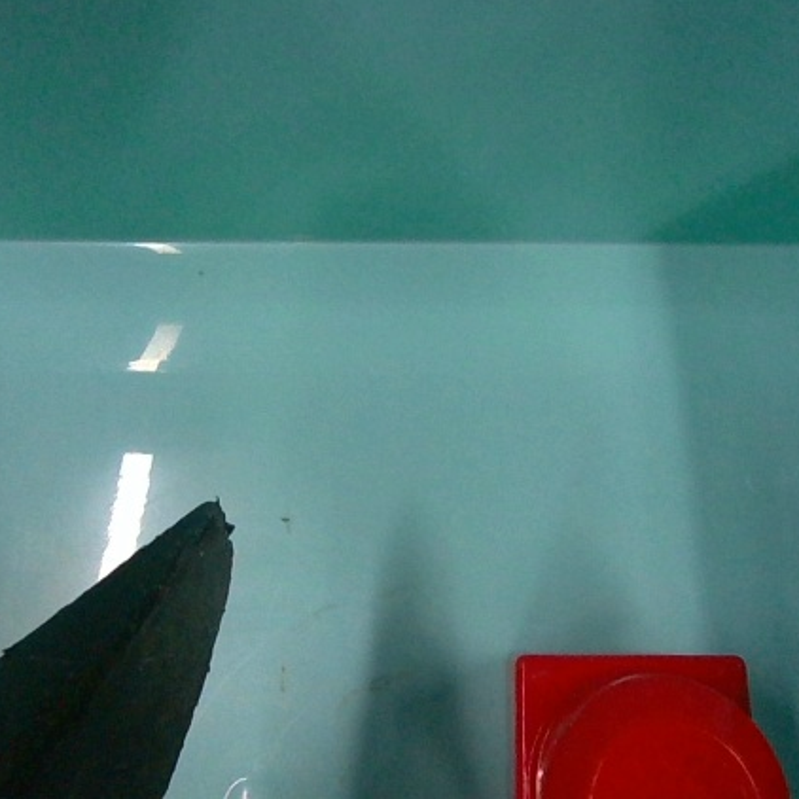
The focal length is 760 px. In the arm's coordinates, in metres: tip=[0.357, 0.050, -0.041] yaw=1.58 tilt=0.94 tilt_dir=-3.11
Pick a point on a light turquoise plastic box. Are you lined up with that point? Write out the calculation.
Light turquoise plastic box: pixel (428, 80)
Going straight down, the gripper lands at: (533, 576)
Error right in the image ≈ -0.017 m
Error up in the image ≈ 0.070 m
Image right, in the arm's axes = (cos(yaw), sin(yaw)) = (cos(1.58), sin(1.58)) = (-0.009, 1.000)
Image up, in the arm's axes = (-sin(yaw), cos(yaw)) = (-1.000, -0.009)
Move = error right × image right + error up × image up = -0.017 × (-0.009, 1.000) + 0.070 × (-1.000, -0.009) = (-0.070, -0.018) m
Target = tip + move = (0.357, 0.050) + (-0.070, -0.018) = (0.287, 0.032) m
Length of the move = √((-0.070)² + (-0.018)²) = 0.072 m
Lined up (within 0.02 m)? 0.072 ≥ 0.02, so no
